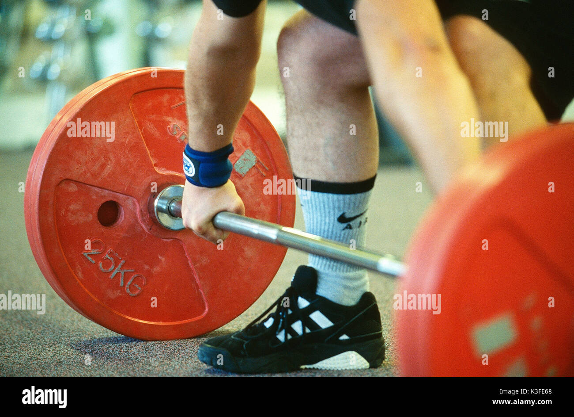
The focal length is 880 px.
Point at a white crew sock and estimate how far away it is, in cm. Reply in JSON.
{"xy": [341, 227], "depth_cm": 139.1}
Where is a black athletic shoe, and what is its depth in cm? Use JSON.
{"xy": [302, 334], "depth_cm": 138.1}
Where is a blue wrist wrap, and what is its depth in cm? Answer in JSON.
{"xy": [208, 166], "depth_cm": 135.8}
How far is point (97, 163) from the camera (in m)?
1.50
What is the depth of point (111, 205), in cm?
153.6
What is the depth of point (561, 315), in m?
1.00
